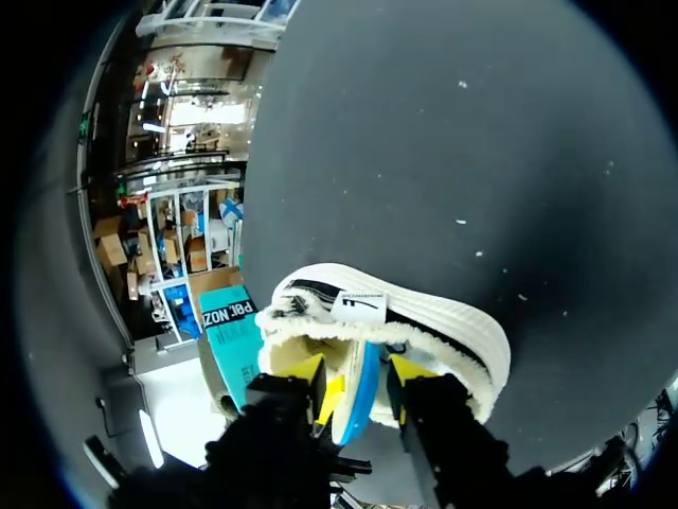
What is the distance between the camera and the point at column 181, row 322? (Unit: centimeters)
261.6 centimeters
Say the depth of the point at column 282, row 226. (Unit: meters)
0.319 meters
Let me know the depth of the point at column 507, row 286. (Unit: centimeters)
11.0 centimeters
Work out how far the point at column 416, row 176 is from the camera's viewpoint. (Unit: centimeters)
14.3 centimeters
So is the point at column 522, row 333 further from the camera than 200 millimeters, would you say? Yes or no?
no
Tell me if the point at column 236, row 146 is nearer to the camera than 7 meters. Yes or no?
yes
